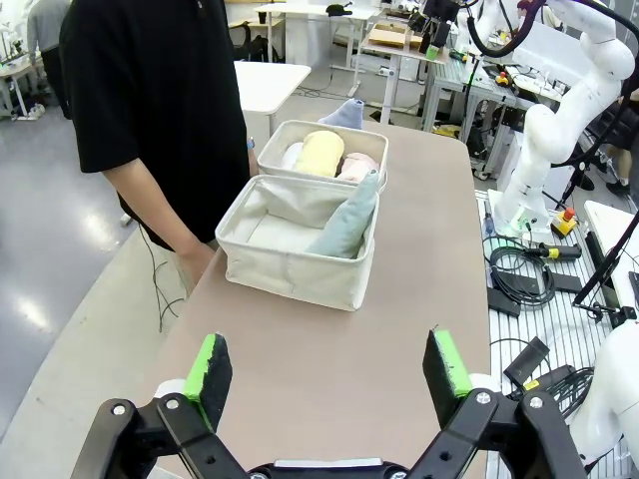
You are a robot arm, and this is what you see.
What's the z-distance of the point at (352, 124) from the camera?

98cm

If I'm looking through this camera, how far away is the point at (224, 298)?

69cm

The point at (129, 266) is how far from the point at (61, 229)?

75cm

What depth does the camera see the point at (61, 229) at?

205cm

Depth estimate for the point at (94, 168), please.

56cm

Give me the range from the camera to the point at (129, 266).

186cm

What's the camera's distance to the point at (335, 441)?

51cm

